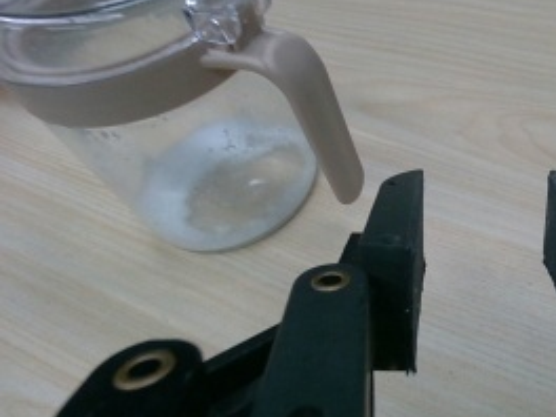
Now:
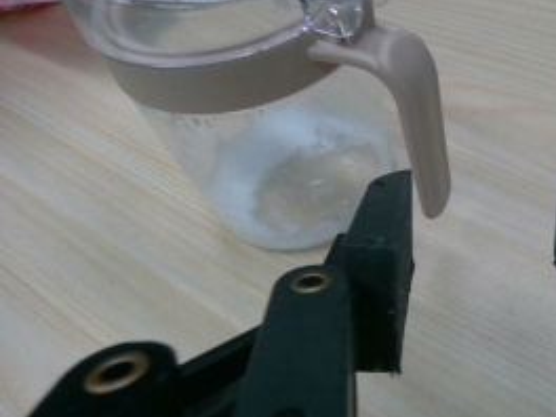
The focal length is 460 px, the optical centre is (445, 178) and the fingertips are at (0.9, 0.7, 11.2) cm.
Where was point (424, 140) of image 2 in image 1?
[323, 132]
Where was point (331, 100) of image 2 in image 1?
[235, 103]
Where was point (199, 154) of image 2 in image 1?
[114, 166]
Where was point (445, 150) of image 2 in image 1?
[351, 141]
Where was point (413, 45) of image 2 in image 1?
[297, 45]
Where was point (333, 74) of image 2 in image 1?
[232, 79]
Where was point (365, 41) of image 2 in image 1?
[252, 46]
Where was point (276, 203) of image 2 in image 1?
[207, 207]
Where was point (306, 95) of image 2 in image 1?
[208, 100]
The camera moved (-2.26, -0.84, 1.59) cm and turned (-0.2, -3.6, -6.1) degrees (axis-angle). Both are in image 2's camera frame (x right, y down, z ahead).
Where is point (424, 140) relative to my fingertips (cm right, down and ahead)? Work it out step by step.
Same point in image 1: (323, 132)
Lens distortion: small
Corrected for the turn = (323, 132) rotated by (0.2, 3.6, 6.1) degrees = (359, 120)
Disparity in x = 359 − 424 = -65 px
Pixels from centre = 359 − 445 = -86 px
Depth = (focal length × move right − pixels from centre × move ahead) ÷ disparity = (460 × (-2.26) − (-86) × 1.59) ÷ (-65) = (-1039.6 − (-136.74)) ÷ (-65) = -902.86 ÷ (-65) = 13.9 cm
Right of the camera = (x − centre x) × depth ÷ focal length = (424 − 445) × 13.9 ÷ 460 = -0.6 cm
Down from the camera = (y − centre y) × depth ÷ focal length = (140 − 178) × 13.9 ÷ 460 = -1.1 cm
Offset = (right, down, depth) − fingertips = (-0.6, -1.1, 13.9) − (0.9, 0.7, 11.2) = (-1.5, -1.8, 2.7) cm
Between the fingers? no
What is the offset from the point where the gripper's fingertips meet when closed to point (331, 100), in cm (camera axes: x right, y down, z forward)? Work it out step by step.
Same point in image 1: (235, 103)
Lens distortion: small
Corrected for the turn = (235, 103) rotated by (0.2, 3.6, 6.1) degrees = (278, 83)
Disparity in x = 278 − 331 = -53 px
Pixels from centre = 278 − 445 = -167 px
Depth = (focal length × move right − pixels from centre × move ahead) ÷ disparity = (460 × (-2.26) − (-167) × 1.59) ÷ (-53) = (-1039.6 − (-265.53)) ÷ (-53) = -774.07 ÷ (-53) = 14.6 cm
Right of the camera = (x − centre x) × depth ÷ focal length = (331 − 445) × 14.6 ÷ 460 = -3.6 cm
Down from the camera = (y − centre y) × depth ÷ focal length = (100 − 178) × 14.6 ÷ 460 = -2.5 cm
Offset = (right, down, depth) − fingertips = (-3.6, -2.5, 14.6) − (0.9, 0.7, 11.2) = (-4.5, -3.2, 3.4) cm
Between the fingers? no
